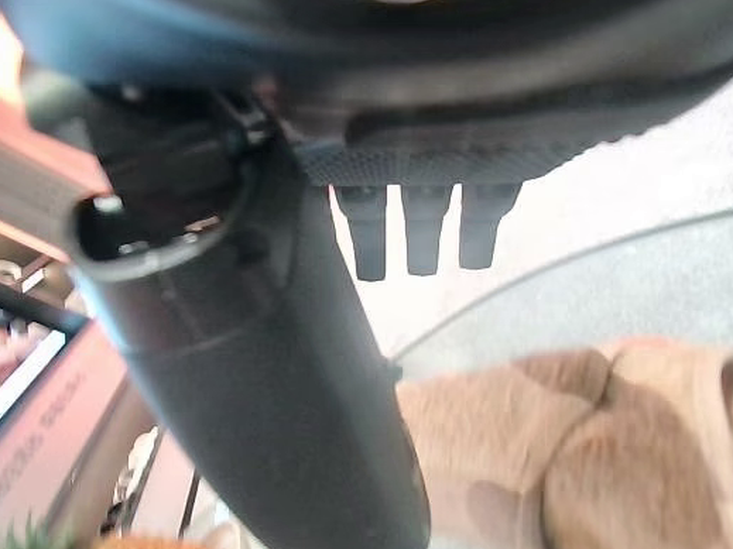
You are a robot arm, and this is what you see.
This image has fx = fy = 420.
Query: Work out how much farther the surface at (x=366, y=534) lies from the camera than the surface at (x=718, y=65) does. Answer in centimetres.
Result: 3.6 cm
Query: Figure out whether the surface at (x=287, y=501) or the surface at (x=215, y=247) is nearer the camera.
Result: the surface at (x=215, y=247)
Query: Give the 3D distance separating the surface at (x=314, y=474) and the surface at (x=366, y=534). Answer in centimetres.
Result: 2.3 cm
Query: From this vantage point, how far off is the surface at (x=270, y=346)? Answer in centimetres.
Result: 6.1 cm
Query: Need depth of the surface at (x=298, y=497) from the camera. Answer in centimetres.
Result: 7.6 cm
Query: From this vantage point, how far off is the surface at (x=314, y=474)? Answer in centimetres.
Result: 7.4 cm
